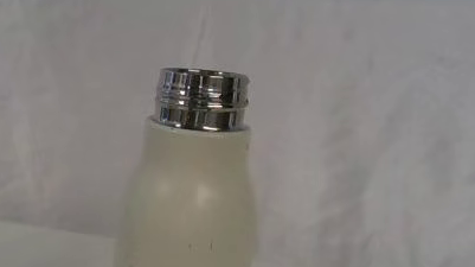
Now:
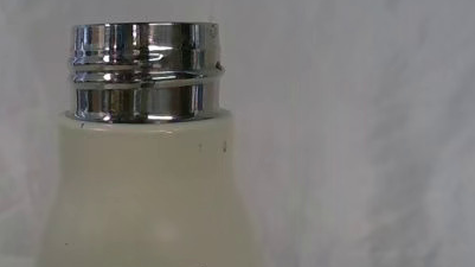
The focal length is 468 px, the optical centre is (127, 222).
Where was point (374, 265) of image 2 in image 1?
[321, 247]
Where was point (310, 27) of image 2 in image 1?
[283, 48]
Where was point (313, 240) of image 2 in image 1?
[273, 224]
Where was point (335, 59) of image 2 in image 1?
[301, 76]
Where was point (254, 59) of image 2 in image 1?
[235, 70]
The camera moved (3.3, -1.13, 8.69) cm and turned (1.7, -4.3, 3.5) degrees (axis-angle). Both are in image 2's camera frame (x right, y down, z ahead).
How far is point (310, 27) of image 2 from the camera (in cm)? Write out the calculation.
Match in image 1: (283, 48)
Lens distortion: small
Corrected for the turn = (283, 48) rotated by (-1.7, 4.3, -3.5) degrees = (310, 49)
Shift in y = 49 − 27 = 22 px
Pixels from centre = 49 − 222 = -173 px
Depth = (focal length × move down − pixels from centre × move ahead) / shift = (468 × (-1.13) − (-173) × 8.69) / 22 = (-528.84 − (-1503.37)) / 22 = 974.53 / 22 = 44.3 cm
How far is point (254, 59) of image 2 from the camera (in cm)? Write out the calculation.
Match in image 1: (235, 70)
Lens distortion: small
Corrected for the turn = (235, 70) rotated by (-1.7, 4.3, -3.5) degrees = (262, 75)
Shift in y = 75 − 59 = 16 px
Pixels from centre = 75 − 222 = -147 px
Depth = (focal length × move down − pixels from centre × move ahead) / shift = (468 × (-1.13) − (-147) × 8.69) / 16 = (-528.84 − (-1277.43)) / 16 = 748.59 / 16 = 46.8 cm
